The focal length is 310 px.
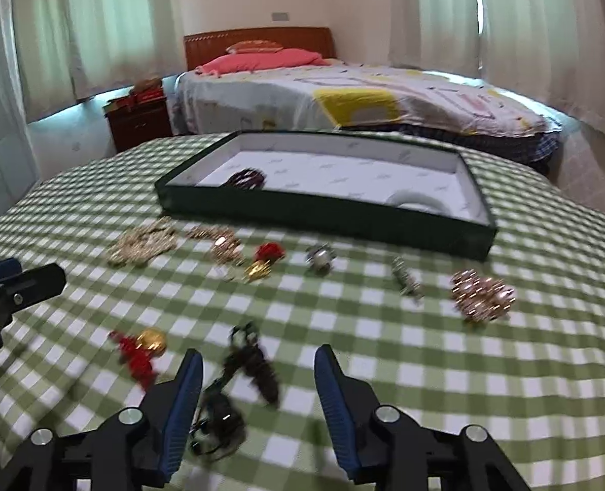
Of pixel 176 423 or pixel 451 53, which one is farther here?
pixel 451 53

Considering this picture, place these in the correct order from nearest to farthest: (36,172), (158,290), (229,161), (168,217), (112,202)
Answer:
(158,290), (168,217), (112,202), (229,161), (36,172)

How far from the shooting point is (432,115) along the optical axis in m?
0.747

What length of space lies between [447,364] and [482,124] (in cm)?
99.1

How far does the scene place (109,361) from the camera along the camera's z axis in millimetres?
159

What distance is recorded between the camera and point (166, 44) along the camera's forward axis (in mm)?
1887

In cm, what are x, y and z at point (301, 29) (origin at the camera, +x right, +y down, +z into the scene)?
(8.0, -203.0, 239.2)

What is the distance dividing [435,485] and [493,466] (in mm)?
73

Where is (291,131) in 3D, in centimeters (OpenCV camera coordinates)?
(-1.2, -17.0, 44.0)

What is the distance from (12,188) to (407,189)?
238.2 cm

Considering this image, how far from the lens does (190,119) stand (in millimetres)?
1818

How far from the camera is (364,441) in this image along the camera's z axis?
6.8cm

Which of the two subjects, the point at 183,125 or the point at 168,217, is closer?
the point at 168,217

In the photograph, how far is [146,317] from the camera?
0.191 meters

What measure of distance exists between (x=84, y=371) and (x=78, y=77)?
98.93 inches

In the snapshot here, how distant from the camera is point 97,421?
12.3cm

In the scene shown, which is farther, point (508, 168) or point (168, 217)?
point (508, 168)

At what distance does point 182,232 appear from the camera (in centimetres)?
28.2

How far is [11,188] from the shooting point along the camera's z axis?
1420 millimetres

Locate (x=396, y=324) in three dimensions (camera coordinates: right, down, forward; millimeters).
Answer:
(61, 48, 186)

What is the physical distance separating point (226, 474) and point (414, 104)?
2.717 ft

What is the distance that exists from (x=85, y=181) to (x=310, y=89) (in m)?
0.500

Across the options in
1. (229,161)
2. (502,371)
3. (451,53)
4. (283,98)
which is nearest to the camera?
(502,371)
